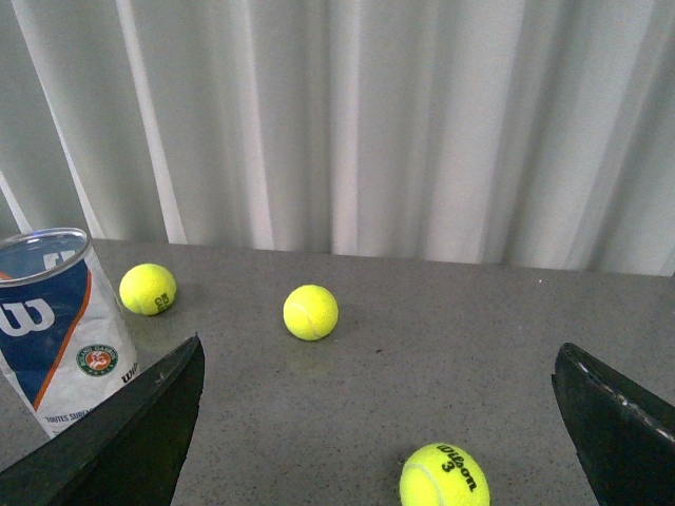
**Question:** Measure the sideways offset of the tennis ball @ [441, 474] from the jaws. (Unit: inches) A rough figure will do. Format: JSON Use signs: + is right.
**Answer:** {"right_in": 3}

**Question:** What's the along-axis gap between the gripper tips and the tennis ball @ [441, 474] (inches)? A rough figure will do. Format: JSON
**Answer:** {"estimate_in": 4}

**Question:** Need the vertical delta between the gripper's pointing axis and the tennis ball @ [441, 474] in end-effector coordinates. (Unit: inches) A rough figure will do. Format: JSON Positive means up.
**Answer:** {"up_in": -9}

